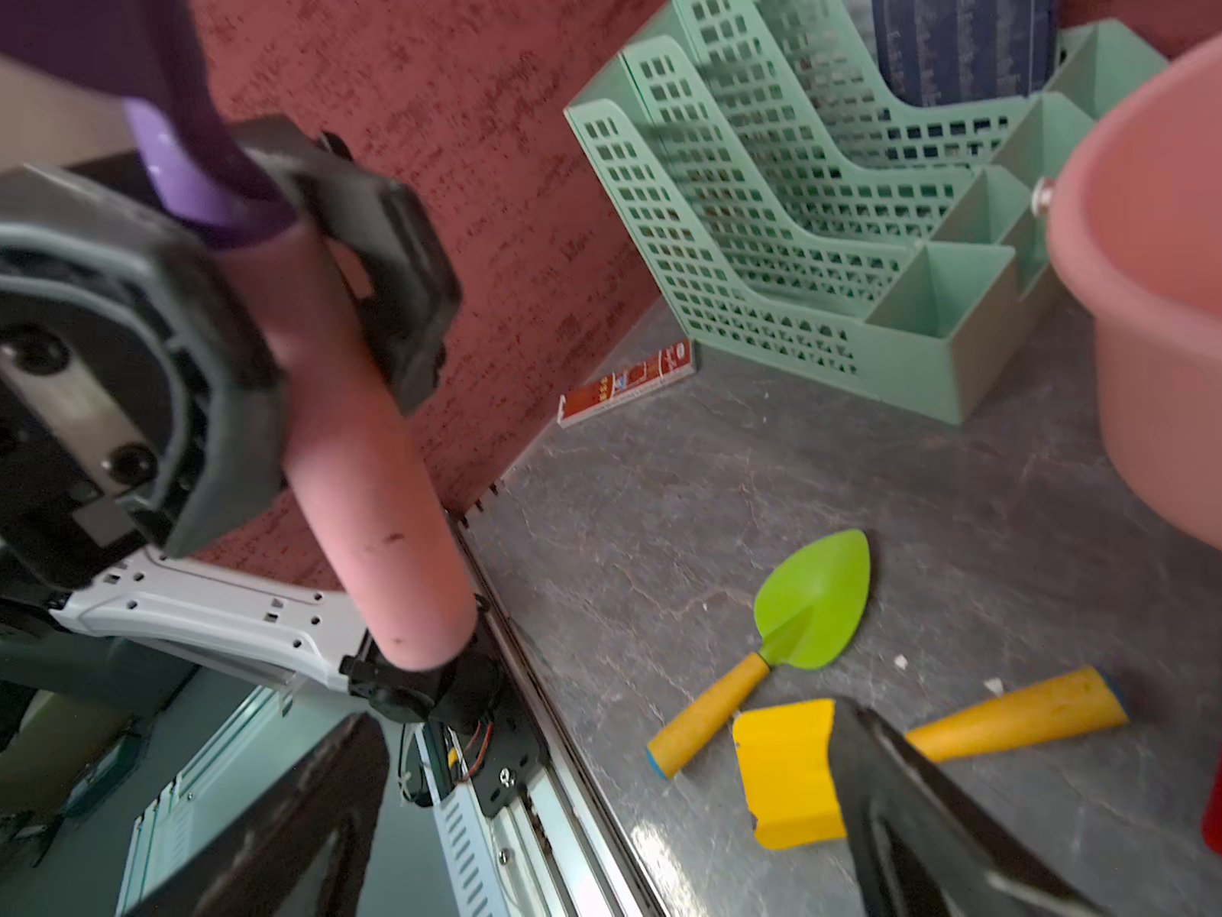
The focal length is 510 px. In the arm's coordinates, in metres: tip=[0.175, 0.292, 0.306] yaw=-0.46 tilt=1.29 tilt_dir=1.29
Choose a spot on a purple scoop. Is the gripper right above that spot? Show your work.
Purple scoop: pixel (124, 49)
Spot straight below the gripper: (906, 906)
Offset right in the picture ≈ 0.011 m (measured parallel to the ground, though from here the point appears left of the landing spot)
Offset up in the picture ≈ 0.029 m
Picture right, in the arm's axes = (cos(yaw), sin(yaw)) = (cos(-0.46), sin(-0.46)) = (0.896, -0.444)
Picture up, in the arm's axes = (-sin(yaw), cos(yaw)) = (0.444, 0.896)
Move = offset right × picture right + offset up × picture up = 0.011 × (0.896, -0.444) + 0.029 × (0.444, 0.896) = (0.023, 0.021) m
New position = tip + move = (0.175, 0.292) + (0.023, 0.021) = (0.198, 0.313) m
Length of the move = √(0.023² + 0.021²) = 0.031 m
Lined up (within 0.02 m)? 0.031 ≥ 0.02, so no
